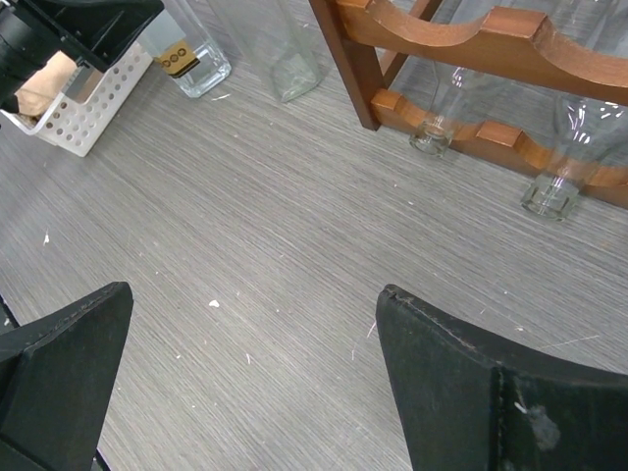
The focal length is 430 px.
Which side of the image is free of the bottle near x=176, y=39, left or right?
Right.
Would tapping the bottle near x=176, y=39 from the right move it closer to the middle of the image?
No.
